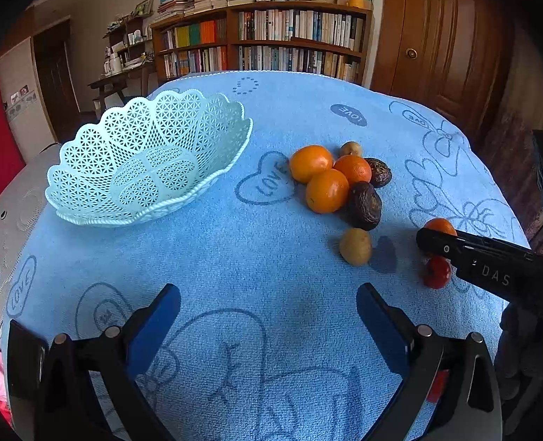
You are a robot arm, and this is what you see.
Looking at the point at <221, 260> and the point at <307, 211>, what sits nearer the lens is the point at <221, 260>.
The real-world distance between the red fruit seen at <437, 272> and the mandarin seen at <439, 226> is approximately 1.6 inches.
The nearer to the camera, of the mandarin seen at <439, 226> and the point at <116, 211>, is the mandarin seen at <439, 226>.
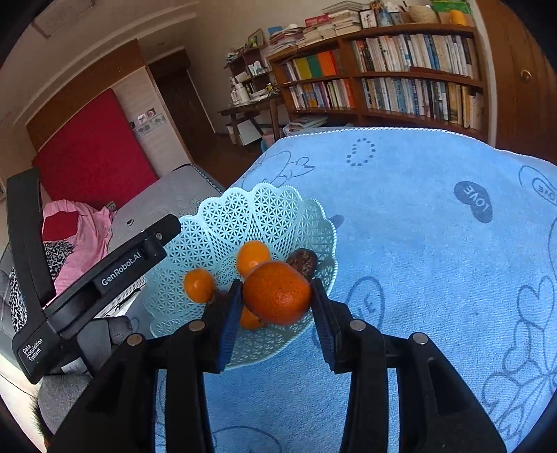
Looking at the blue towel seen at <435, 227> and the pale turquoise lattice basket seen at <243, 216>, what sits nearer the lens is the blue towel.
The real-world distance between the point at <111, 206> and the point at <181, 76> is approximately 144.6 inches.
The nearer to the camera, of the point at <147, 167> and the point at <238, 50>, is the point at <238, 50>.
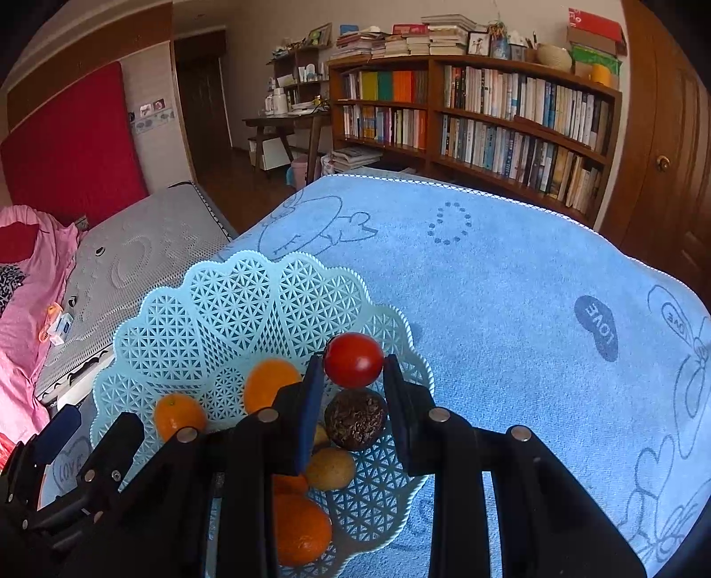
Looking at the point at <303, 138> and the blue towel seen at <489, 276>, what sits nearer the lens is the blue towel seen at <489, 276>.
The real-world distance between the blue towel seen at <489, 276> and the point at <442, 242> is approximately 2.6 inches.
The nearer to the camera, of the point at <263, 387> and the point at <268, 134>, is the point at <263, 387>.
